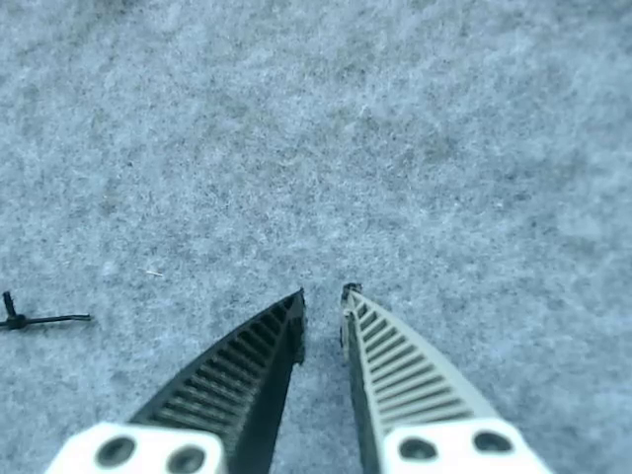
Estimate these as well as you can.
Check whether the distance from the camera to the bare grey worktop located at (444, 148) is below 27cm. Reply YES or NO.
YES

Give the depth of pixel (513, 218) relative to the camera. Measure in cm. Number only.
12

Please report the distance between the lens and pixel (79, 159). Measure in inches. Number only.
6

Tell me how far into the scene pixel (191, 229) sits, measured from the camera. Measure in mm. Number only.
147

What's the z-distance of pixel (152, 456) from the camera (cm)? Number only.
7

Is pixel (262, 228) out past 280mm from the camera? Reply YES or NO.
NO

